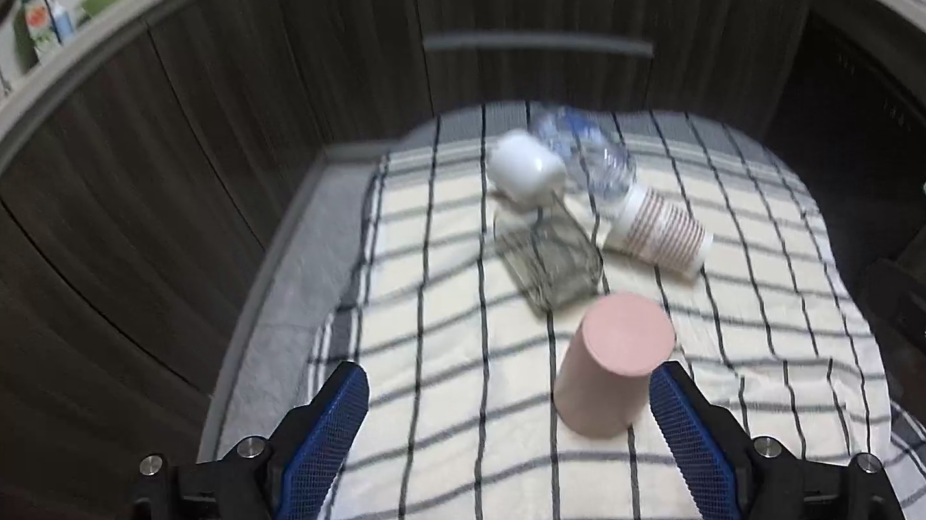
The pink cup at column 623, row 338 is fixed in place. Closer to the camera or farther from it: which way does the white cup at column 525, row 171 have to go to reach it?
[A] farther
[B] closer
[B] closer
With an aperture of 1.5 inches, is the gripper wide enough for the white cup at column 525, row 171?
[A] No
[B] Yes
[A] No
Using the white cup at column 525, row 171 as the origin, is the pink cup at column 623, row 338 up or down along the image's vertical axis?
[A] up
[B] down
[B] down
Is it left or right that the pink cup at column 623, row 338 needs to move in order to be horizontally centred in the image?
[A] right
[B] left
[B] left
